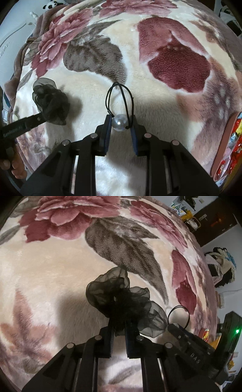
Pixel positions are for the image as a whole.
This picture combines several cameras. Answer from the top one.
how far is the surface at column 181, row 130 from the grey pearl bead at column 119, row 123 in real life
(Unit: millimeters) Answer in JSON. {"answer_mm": 84}
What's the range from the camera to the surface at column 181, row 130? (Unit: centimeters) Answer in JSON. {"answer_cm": 9.7}
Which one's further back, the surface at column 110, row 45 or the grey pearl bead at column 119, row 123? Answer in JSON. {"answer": "surface at column 110, row 45"}
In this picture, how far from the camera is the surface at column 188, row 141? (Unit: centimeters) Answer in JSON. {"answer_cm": 8.9}
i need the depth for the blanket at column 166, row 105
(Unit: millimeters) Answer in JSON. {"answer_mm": 117}
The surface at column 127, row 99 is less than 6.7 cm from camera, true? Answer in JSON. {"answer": false}
